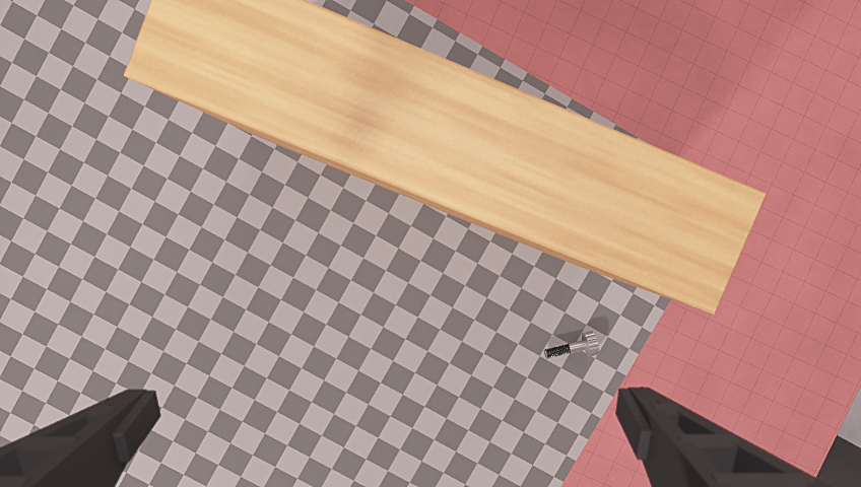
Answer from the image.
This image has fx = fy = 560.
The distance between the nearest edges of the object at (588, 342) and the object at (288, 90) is 37 mm.
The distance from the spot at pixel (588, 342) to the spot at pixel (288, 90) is 226 mm.
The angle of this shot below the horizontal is 86 degrees.
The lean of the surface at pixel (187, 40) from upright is 90 degrees.
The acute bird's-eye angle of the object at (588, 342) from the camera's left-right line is 13 degrees.
